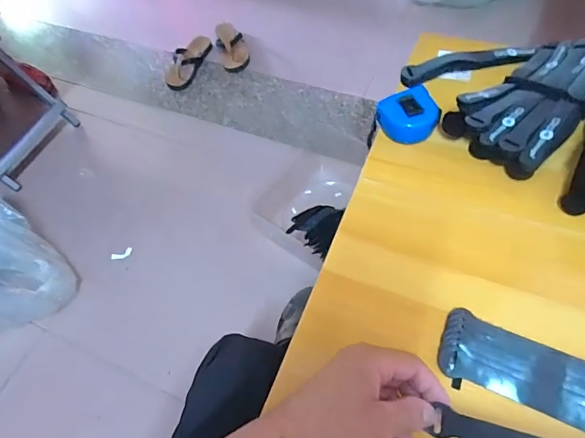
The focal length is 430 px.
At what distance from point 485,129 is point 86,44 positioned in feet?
4.999

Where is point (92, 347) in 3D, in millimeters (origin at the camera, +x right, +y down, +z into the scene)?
(-455, 294, 998)

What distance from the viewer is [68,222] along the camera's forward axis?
1.176m

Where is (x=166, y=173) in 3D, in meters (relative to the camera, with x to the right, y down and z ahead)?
(-0.358, -0.130, 1.243)

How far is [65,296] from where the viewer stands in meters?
0.999

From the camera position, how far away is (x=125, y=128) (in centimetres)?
134.0

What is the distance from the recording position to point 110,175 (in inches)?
49.37

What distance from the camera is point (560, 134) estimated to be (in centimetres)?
48.3

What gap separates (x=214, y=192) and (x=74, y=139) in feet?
1.562

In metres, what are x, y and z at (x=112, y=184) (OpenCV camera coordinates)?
(-0.507, -0.098, 1.229)

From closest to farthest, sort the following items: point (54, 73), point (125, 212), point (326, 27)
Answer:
point (125, 212), point (54, 73), point (326, 27)

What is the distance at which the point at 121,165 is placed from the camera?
1.281 m

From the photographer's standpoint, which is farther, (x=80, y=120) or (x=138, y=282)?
(x=80, y=120)

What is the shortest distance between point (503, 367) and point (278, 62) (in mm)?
1267

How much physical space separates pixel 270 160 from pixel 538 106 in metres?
0.850

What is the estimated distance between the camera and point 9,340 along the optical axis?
0.985 m

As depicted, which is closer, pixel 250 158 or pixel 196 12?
pixel 250 158

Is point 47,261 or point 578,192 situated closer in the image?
point 578,192

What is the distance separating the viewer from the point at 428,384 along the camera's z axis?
0.342 meters

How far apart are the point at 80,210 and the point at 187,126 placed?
0.384 m

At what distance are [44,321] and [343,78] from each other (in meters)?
1.129

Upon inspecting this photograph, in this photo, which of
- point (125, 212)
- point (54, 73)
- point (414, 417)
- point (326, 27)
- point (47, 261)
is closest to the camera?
point (414, 417)

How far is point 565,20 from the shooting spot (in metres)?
1.219
